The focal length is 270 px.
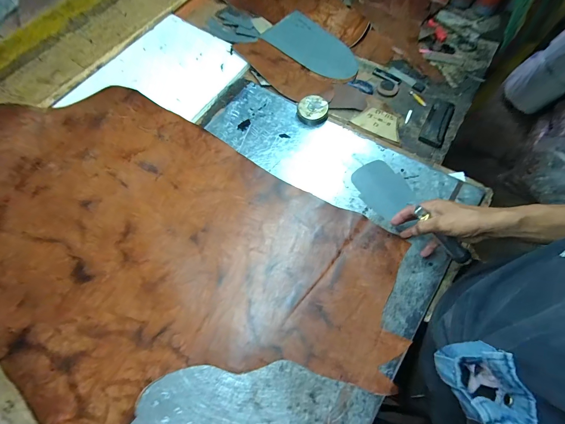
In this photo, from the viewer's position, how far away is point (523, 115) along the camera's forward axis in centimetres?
168.1

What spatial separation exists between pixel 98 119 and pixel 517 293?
0.88 m

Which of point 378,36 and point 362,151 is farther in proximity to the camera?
point 378,36

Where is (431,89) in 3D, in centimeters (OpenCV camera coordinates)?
(40.6, -33.5, 73.6)

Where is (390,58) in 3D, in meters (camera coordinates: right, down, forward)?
(0.325, -0.459, 0.807)

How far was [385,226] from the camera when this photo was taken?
21.83 inches

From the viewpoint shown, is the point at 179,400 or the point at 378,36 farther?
the point at 378,36

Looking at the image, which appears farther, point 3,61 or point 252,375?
point 3,61

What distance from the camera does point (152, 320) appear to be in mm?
504

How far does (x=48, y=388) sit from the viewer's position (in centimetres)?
46.2

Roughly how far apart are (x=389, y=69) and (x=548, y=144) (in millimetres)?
1260

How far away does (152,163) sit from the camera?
637 millimetres

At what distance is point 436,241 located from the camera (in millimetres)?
471

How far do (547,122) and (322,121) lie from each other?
5.841ft

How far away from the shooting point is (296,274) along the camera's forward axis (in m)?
0.52

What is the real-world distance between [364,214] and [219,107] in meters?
0.47

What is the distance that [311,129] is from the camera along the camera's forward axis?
2.188ft

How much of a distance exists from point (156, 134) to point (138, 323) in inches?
16.73

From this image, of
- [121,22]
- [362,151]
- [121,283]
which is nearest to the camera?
[121,283]

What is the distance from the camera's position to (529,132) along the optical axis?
166.0 centimetres

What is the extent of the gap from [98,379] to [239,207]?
394 mm

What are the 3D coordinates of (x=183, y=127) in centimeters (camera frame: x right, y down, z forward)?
(-24.5, -20.8, 66.7)

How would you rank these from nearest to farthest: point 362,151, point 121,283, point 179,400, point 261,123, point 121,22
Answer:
point 179,400
point 121,283
point 362,151
point 261,123
point 121,22
